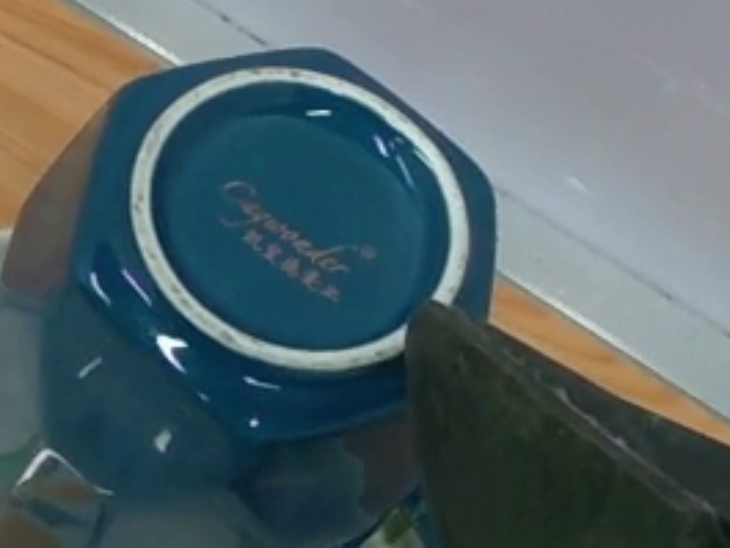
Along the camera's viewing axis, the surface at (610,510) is 102 millimeters out.
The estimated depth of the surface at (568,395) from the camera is 116 millimeters.
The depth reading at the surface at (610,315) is 322 millimeters.
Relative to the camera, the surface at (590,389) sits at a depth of 121 millimeters.
